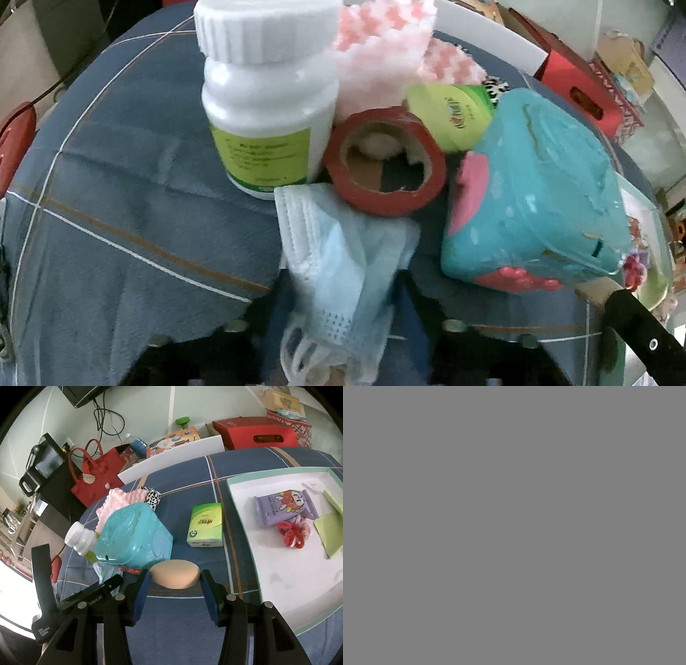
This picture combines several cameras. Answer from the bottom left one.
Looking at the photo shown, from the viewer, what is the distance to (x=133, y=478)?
0.46 m

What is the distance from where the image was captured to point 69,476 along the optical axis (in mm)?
509

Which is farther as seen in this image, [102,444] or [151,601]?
[102,444]

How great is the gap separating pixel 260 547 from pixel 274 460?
0.25 m

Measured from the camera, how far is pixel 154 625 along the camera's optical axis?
148 millimetres

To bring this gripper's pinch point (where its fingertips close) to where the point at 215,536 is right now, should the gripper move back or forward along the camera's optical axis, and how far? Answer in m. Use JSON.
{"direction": "forward", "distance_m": 0.029}

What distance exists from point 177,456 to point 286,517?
0.38m

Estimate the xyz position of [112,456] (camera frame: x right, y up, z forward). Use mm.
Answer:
(-255, 335, 433)

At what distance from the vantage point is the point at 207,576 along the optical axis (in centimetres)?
10.1

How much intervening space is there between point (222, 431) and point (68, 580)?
76.5 centimetres

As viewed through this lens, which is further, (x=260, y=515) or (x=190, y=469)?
(x=190, y=469)

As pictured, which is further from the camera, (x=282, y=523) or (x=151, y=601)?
(x=151, y=601)

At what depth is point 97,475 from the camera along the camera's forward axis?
45.8 centimetres

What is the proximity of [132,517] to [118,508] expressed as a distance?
12.9 centimetres

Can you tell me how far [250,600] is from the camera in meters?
0.12

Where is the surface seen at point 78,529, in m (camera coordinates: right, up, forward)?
(-0.175, 0.015, 0.196)

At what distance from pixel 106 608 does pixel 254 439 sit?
574mm

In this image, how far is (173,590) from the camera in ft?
0.55

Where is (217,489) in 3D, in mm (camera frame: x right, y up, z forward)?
(84, 90, 229)

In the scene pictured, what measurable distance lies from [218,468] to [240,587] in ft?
0.84

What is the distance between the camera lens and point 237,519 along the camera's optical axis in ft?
0.59

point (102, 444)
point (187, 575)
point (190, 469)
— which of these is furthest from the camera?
point (102, 444)

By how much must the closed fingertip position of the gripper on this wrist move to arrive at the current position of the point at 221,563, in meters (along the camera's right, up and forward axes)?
(0.061, 0.003, 0.029)

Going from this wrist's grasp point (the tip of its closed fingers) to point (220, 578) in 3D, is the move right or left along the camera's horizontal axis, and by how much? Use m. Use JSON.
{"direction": "right", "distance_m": 0.057}

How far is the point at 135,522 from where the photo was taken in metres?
0.14

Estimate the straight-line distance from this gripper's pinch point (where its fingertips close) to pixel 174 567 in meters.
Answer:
0.02

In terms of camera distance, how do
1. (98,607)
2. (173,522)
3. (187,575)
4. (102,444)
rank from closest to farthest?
(98,607), (187,575), (173,522), (102,444)
